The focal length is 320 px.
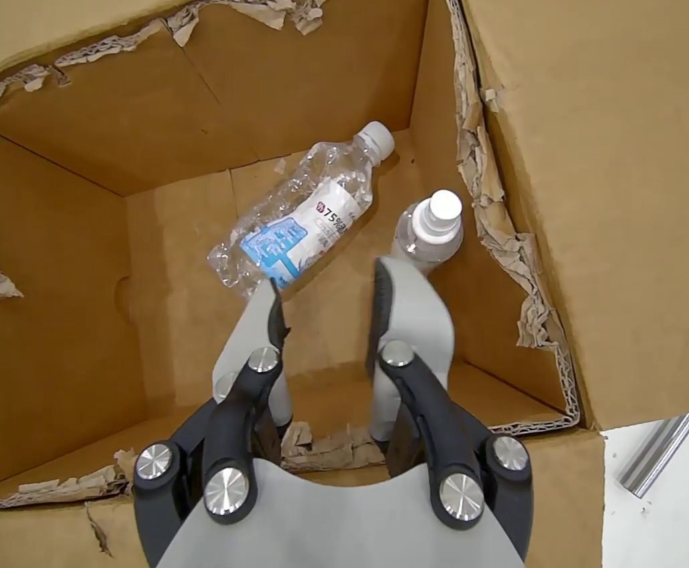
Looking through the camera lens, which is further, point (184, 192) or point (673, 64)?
point (184, 192)

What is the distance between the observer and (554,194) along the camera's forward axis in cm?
13.4

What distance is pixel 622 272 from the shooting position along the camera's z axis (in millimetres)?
127

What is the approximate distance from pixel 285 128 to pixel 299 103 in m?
0.032

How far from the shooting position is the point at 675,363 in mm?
120

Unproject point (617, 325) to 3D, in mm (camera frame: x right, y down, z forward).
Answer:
(112, 18, 126)

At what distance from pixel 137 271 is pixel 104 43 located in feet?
0.663

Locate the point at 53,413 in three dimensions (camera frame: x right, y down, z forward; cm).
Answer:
(-20.4, 9.1, 22.0)

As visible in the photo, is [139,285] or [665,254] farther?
[139,285]

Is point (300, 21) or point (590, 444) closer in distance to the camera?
point (590, 444)

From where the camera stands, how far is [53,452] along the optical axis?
0.214m

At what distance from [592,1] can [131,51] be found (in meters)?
0.254

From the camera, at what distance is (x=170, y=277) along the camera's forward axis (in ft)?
1.036

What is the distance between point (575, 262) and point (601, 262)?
0.011 metres

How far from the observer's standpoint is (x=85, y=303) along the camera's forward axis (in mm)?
266

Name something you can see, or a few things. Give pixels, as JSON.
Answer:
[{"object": "upright spray bottle", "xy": [434, 226]}, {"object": "crushed water bottle", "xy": [300, 220]}]

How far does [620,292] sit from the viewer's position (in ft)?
0.415

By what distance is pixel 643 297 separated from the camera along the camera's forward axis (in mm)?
125
